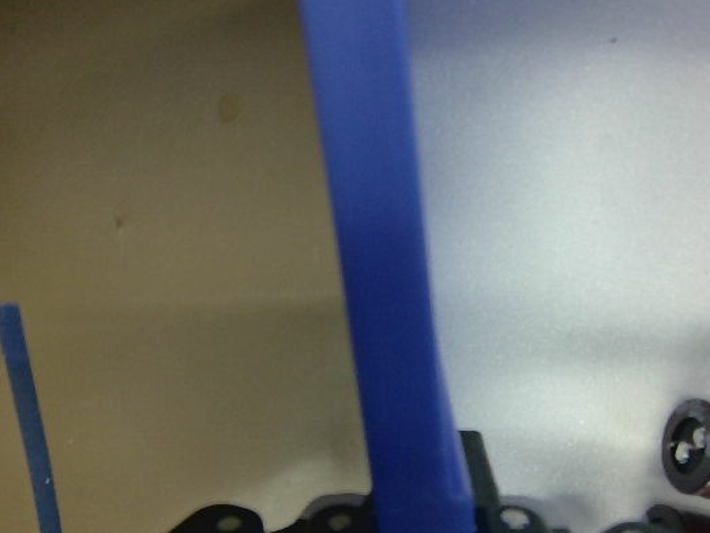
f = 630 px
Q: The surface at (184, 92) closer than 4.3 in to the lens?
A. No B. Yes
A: A
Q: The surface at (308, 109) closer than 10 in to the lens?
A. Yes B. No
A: A
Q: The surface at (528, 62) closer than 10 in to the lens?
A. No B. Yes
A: B
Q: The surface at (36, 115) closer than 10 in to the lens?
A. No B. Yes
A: B
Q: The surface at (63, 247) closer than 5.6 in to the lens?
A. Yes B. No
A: B
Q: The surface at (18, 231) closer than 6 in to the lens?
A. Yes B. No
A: B
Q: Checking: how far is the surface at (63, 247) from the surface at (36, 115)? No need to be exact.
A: 2 in
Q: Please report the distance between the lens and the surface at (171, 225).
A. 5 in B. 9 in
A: B
